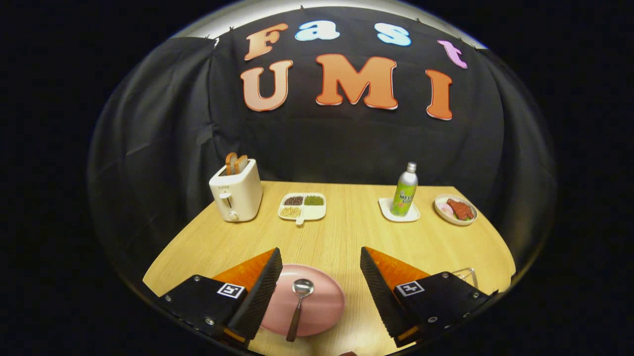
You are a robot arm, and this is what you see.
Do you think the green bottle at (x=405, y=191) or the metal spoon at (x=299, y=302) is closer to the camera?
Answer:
The metal spoon is closer.
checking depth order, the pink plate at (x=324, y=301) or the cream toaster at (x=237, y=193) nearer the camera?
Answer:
The pink plate, it seems.
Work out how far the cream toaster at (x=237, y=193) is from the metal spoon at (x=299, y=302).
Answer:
Approximately 36.7 cm.
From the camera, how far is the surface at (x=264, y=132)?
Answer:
Maybe 75.8 cm.
